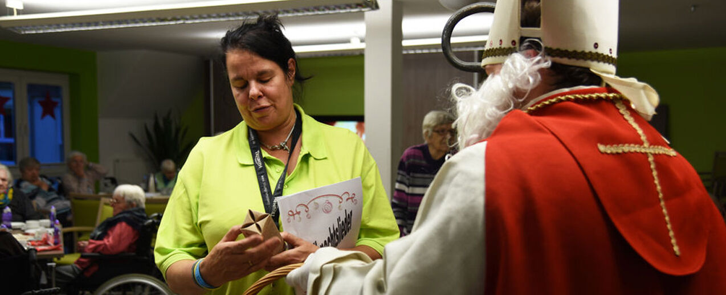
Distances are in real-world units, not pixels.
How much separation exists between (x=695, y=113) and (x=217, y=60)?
8933 mm

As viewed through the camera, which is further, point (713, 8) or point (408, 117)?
point (408, 117)

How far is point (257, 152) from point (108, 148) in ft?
29.4

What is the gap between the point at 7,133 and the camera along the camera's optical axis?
8.27 meters

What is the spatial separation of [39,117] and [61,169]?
828 mm

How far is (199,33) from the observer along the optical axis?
303 inches

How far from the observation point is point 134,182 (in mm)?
10125

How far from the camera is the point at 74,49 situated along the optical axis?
9086mm

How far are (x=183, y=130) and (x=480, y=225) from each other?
10687mm

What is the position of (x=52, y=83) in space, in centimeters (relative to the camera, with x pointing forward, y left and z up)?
(891, 457, 94)

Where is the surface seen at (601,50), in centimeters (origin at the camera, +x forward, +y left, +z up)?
(97, -38, 16)

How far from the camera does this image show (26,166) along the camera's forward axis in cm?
661

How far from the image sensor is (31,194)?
637 cm

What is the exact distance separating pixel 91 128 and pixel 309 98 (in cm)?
354

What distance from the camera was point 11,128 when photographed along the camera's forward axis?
831cm

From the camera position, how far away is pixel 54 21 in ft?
16.0

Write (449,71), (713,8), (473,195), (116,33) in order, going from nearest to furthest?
1. (473,195)
2. (713,8)
3. (116,33)
4. (449,71)

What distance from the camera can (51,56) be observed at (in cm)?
865

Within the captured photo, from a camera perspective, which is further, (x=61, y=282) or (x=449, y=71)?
(x=449, y=71)

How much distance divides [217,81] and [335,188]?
985cm

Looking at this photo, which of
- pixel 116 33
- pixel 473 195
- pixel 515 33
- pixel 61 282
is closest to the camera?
pixel 473 195

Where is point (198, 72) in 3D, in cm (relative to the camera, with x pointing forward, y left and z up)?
(1089, 296, 136)

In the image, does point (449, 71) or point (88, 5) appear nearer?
point (88, 5)
